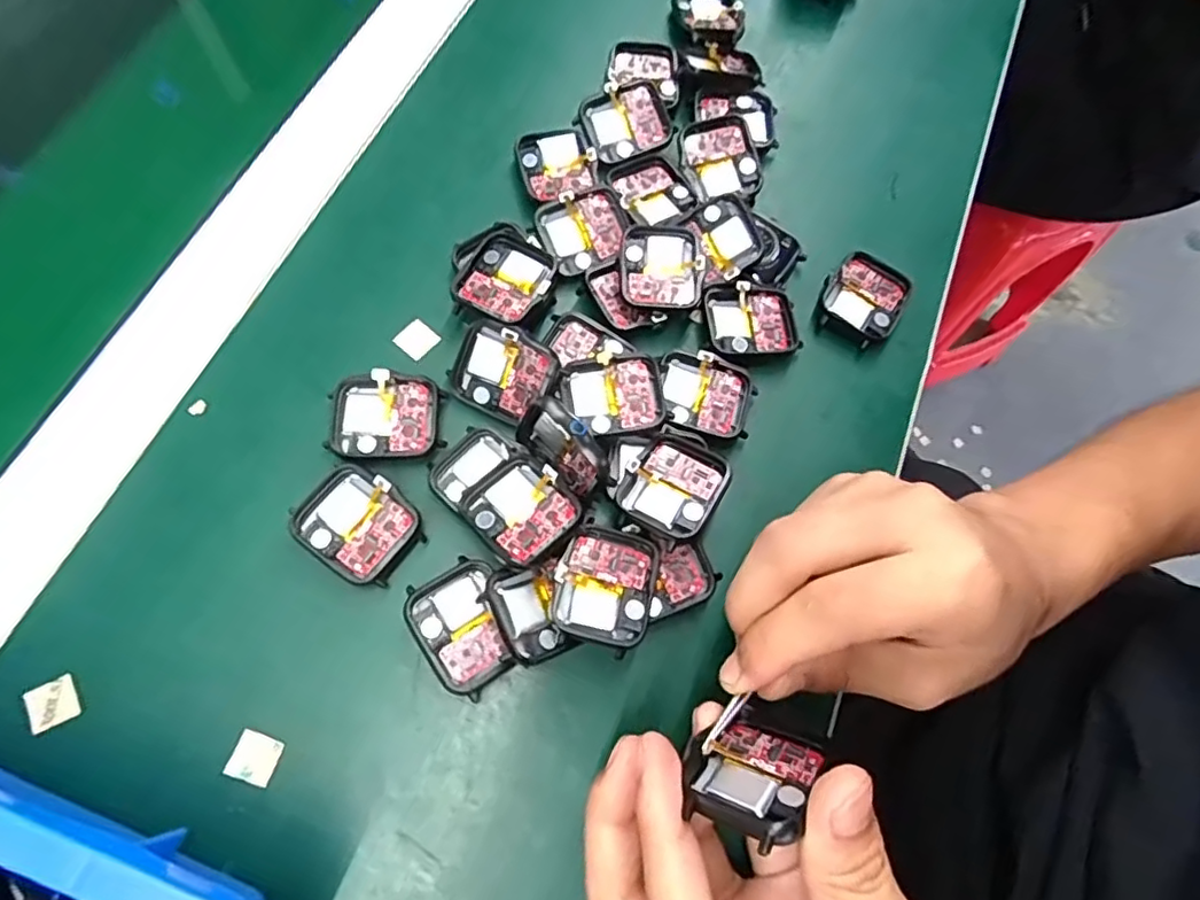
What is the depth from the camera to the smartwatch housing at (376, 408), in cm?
27.5
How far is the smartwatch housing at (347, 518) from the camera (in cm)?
25.9
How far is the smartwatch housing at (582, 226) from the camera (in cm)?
30.9
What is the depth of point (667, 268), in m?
0.297
